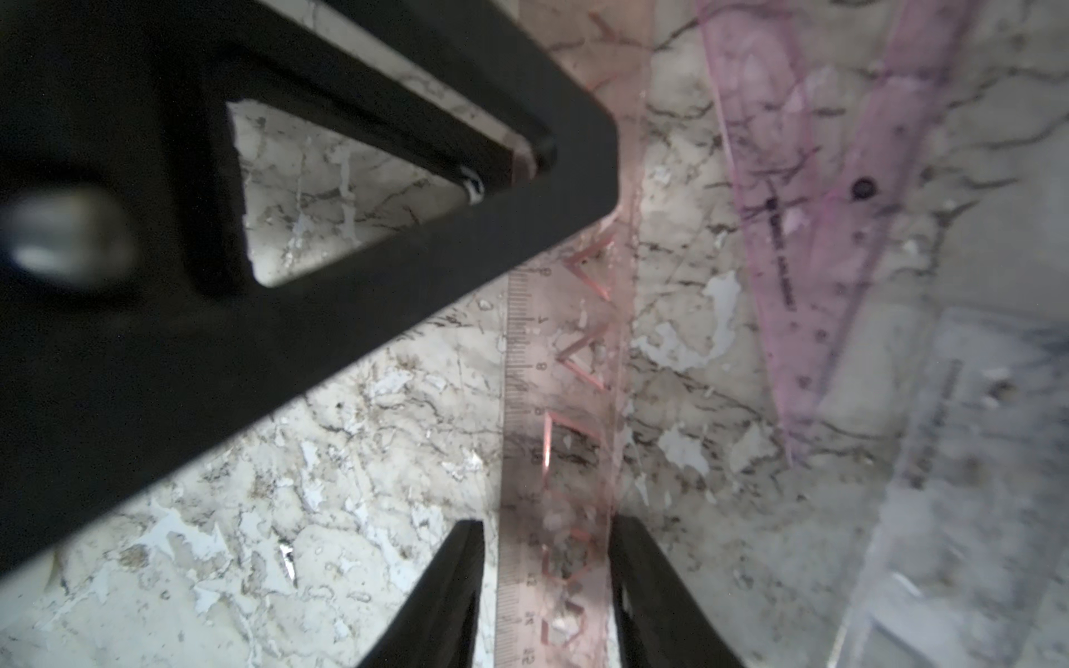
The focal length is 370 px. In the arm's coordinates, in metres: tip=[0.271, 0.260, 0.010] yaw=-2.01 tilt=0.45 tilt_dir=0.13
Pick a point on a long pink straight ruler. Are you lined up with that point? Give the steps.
Long pink straight ruler: pixel (565, 513)
Where the gripper would land: (546, 528)
Gap right in the picture ~ 0.005 m
Gap up in the picture ~ 0.004 m
Picture right, in the arm's axes = (cos(yaw), sin(yaw)) = (cos(-2.01), sin(-2.01)) = (-0.425, -0.905)
Picture up, in the arm's axes = (-sin(yaw), cos(yaw)) = (0.905, -0.425)
Move = gap right * picture right + gap up * picture up = 0.005 * (-0.425, -0.905) + 0.004 * (0.905, -0.425) = (0.001, -0.006) m
Target = tip + move = (0.271, 0.260) + (0.001, -0.006) = (0.272, 0.254) m
Distance to move = sqrt(0.001**2 + (-0.006)**2) = 0.006 m
Lined up (within 0.02 m)? 0.006 < 0.02, so yes
